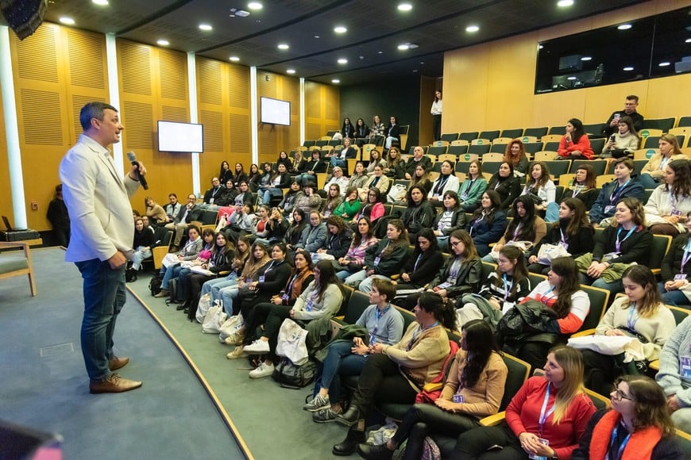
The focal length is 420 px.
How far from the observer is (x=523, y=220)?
12.8ft

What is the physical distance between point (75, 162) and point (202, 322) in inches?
103

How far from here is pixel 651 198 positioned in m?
3.75

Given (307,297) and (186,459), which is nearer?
(186,459)

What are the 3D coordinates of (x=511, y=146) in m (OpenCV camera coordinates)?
(2.11, -1.07, 5.41)

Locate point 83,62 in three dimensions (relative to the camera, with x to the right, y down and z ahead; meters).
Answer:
(-5.21, -3.35, 8.44)

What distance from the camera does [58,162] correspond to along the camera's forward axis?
8234 millimetres

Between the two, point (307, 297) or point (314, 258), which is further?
point (314, 258)

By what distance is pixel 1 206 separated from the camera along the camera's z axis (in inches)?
307

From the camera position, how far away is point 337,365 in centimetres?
276

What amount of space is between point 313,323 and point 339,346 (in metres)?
0.46

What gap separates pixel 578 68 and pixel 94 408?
884 cm

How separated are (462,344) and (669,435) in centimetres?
89

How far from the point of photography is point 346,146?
9.65 metres

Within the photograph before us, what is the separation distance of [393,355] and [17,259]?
4483mm

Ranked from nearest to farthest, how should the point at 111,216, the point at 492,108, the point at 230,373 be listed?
the point at 111,216
the point at 230,373
the point at 492,108

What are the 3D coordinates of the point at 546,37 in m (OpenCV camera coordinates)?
(3.85, -3.70, 8.14)

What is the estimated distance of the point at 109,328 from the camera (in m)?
2.58

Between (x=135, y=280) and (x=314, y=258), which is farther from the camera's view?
(x=135, y=280)

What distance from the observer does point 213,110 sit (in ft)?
35.1

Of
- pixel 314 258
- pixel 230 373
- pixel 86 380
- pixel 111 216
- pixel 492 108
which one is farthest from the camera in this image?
pixel 492 108

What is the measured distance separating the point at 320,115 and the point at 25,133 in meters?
7.94

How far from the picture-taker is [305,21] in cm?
767
